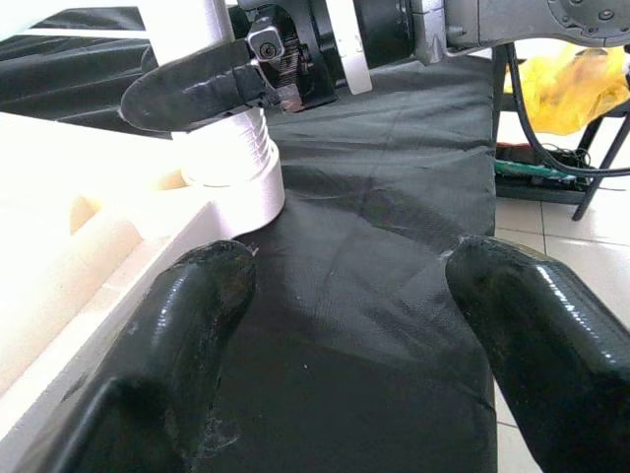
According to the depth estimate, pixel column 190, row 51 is 18 centimeters from the camera.
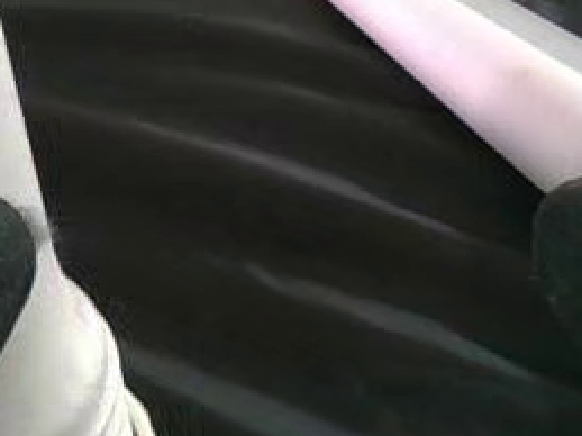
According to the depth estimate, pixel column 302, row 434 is 21 centimeters from the camera.
